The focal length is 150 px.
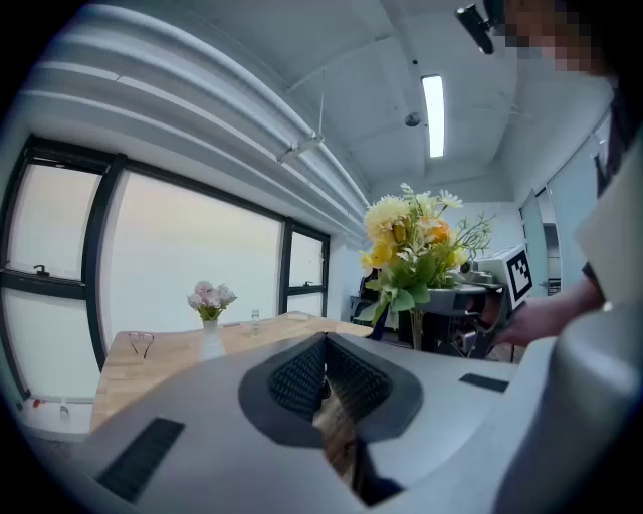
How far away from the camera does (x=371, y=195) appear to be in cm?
315.2

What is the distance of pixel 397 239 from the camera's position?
0.18m

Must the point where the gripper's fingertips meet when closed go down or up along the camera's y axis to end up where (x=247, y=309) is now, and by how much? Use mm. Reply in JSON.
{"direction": "down", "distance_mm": 456}

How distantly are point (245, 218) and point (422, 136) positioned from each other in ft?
9.11

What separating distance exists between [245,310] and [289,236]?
959 millimetres

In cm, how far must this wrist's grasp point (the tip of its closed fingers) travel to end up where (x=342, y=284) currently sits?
225.3

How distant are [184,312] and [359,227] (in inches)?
106.19

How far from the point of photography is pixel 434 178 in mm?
2443

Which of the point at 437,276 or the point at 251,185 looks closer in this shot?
the point at 437,276

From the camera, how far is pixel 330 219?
2035 mm

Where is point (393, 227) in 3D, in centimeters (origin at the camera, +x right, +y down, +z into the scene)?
(9.0, -3.8, 17.8)

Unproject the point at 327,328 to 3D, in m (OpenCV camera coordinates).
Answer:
(0.035, 0.494, 0.992)

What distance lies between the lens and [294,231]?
1.90 m

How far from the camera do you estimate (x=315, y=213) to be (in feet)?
5.81

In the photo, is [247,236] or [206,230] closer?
[206,230]

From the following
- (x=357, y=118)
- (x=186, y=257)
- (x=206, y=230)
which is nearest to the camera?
(x=186, y=257)

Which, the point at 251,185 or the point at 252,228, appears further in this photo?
the point at 252,228

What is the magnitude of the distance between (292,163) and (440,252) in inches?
49.77

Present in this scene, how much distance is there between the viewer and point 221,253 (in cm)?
116.8

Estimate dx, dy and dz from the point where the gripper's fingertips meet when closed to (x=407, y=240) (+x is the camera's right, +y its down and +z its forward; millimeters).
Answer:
(98, -75, 62)

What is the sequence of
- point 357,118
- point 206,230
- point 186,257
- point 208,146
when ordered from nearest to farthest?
1. point 208,146
2. point 186,257
3. point 206,230
4. point 357,118

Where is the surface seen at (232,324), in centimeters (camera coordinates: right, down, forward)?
(-62.7, 47.2, 92.3)

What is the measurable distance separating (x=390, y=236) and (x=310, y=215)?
159.5 centimetres

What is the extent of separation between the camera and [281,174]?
127.5 centimetres

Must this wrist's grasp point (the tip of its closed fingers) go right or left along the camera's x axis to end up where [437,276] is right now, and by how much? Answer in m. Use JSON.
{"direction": "right", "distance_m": 0.137}

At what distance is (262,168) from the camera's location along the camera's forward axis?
1135 millimetres

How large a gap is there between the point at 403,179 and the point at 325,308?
3.07 m
